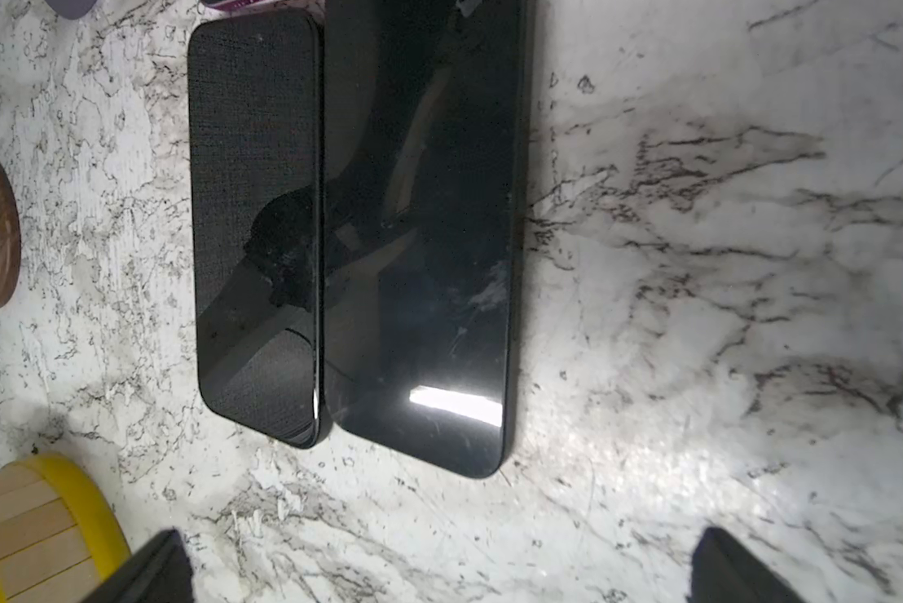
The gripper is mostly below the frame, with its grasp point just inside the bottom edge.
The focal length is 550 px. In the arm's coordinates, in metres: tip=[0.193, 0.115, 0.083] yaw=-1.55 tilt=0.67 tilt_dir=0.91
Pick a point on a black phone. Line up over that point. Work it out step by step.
Black phone: pixel (256, 76)
Where the gripper would land: (564, 423)
Gap right in the image ≈ -0.111 m
Gap up in the image ≈ 0.103 m
Image right, in the arm's axes = (cos(yaw), sin(yaw)) = (cos(-1.55), sin(-1.55)) = (0.021, -1.000)
Image up, in the arm's axes = (-sin(yaw), cos(yaw)) = (1.000, 0.021)
Move = gap right × image right + gap up × image up = -0.111 × (0.021, -1.000) + 0.103 × (1.000, 0.021) = (0.101, 0.113) m
Goal = tip + move = (0.193, 0.115) + (0.101, 0.113) = (0.294, 0.228) m
Length of the move = √(0.101² + 0.113²) = 0.152 m
Lined up to begin with (within 0.02 m)? 0.152 ≥ 0.02, so no
